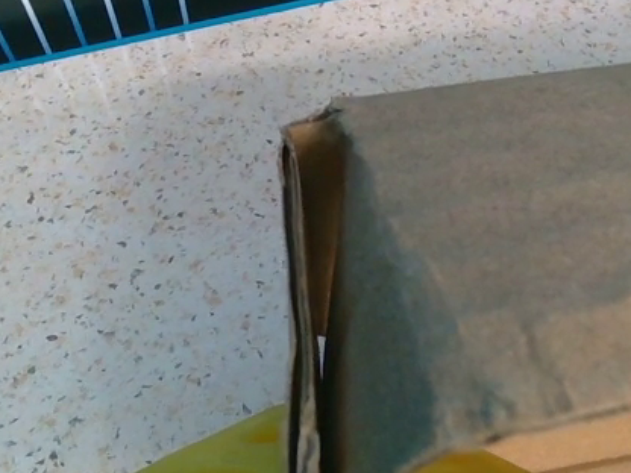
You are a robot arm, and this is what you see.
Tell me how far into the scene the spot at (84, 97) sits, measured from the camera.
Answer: 11.0 inches.
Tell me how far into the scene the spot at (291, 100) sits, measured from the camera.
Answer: 11.1 inches.
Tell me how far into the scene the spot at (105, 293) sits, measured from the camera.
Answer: 9.1 inches.
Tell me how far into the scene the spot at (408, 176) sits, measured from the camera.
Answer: 2.7 inches.
